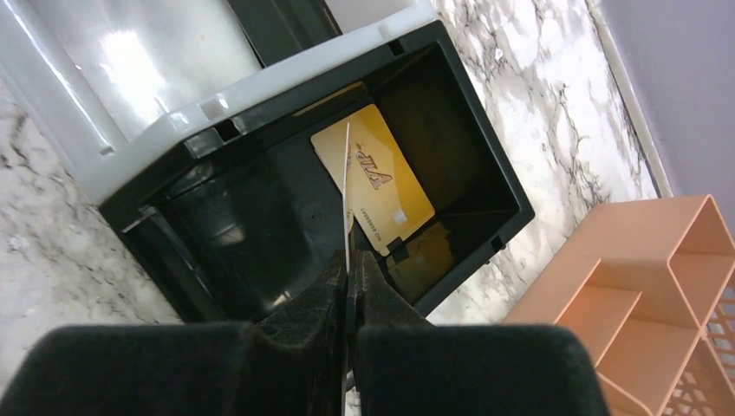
Input: how far to the gold card located at (391, 205) from the fingertips
Use cm. A rough figure will do.
Output: 11 cm.
